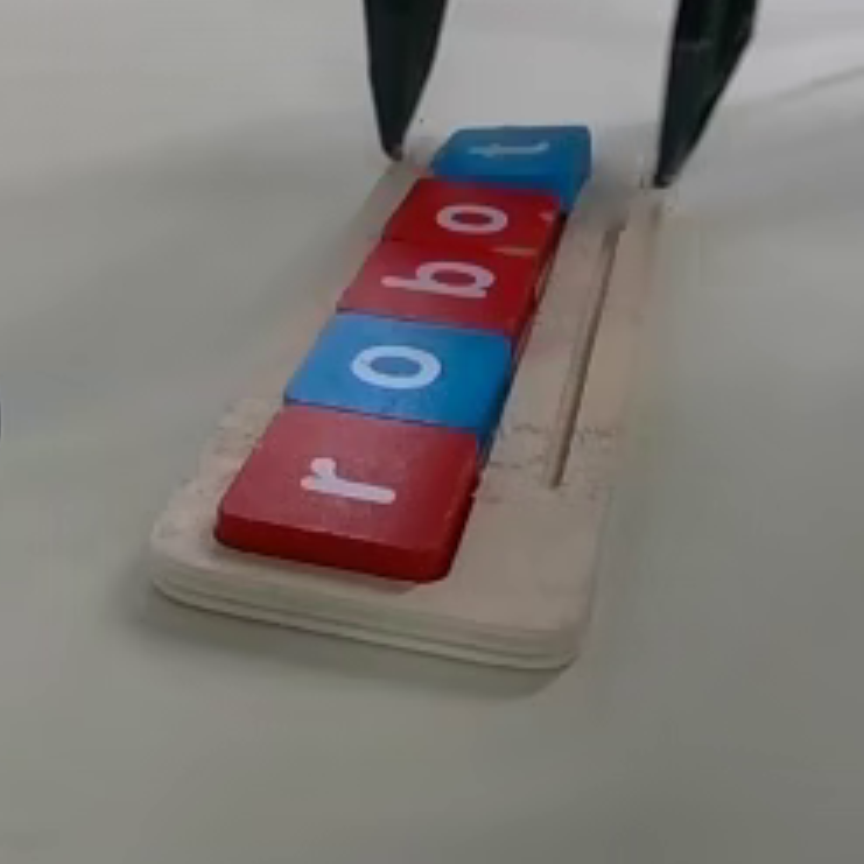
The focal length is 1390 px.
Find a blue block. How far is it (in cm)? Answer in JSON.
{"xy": [383, 369], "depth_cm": 21.8}
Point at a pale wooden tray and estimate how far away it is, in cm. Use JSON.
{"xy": [508, 606], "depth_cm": 17.5}
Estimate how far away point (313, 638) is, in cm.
17.9
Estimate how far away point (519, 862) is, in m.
0.147
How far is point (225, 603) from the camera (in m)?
0.183
